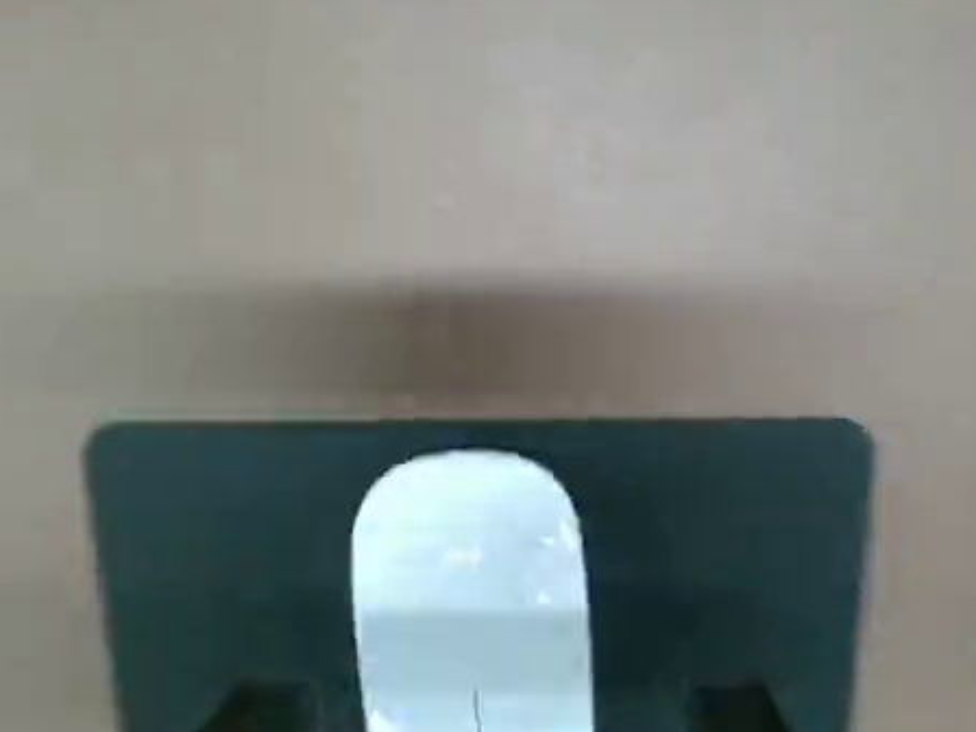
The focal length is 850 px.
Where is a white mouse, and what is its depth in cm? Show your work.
Location: (469, 580)
Edges: (359, 657), (589, 642)
Size in the image = sqrt((589 - 359)^2 + (657 - 642)^2) = 230 px
Physical size ≈ 5.7 cm
Depth = focal length * physical size / size in the image = 850 * 5.7 / 230 = 21.1 cm
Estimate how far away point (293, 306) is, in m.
0.218
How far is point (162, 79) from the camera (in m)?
0.207
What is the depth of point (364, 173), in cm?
21.1
